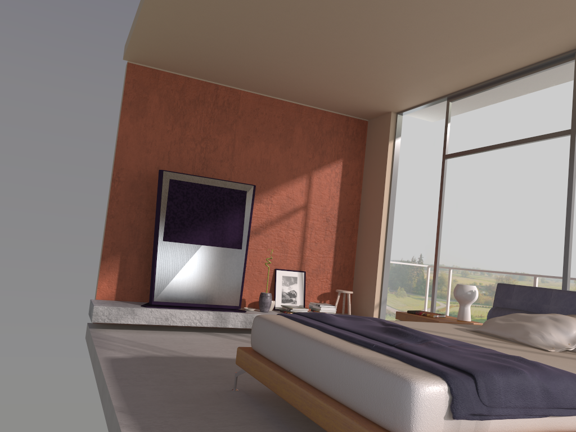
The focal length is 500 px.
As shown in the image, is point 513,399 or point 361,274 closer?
point 513,399

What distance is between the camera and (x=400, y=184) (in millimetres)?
23569

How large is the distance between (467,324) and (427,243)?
1901cm

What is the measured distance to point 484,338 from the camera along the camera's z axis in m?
3.47

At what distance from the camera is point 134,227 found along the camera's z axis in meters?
6.04

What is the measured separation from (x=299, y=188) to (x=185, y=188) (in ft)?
5.74

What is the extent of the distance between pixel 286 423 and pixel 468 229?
21225 millimetres

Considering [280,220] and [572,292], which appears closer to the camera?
[572,292]

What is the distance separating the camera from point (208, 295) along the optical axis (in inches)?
232

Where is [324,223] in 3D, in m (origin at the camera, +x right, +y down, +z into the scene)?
(0.53, 0.11, 7.13)

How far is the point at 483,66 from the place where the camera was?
16.9 ft

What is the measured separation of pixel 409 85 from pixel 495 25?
1660 millimetres

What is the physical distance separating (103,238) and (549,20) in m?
5.07

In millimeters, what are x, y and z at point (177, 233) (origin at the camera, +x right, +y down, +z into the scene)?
(-1288, 206, 5812)

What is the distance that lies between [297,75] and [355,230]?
99.0 inches

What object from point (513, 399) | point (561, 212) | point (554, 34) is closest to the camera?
point (513, 399)

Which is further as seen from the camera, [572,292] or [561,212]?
[561,212]

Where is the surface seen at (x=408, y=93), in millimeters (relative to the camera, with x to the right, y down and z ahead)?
(1490, -1518, 6188)

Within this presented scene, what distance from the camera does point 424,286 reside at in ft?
74.8

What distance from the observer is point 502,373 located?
7.08ft

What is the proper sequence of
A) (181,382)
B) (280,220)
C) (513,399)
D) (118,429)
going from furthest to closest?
(280,220) > (181,382) > (118,429) > (513,399)

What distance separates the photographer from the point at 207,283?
591 cm

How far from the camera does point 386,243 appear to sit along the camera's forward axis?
683 centimetres
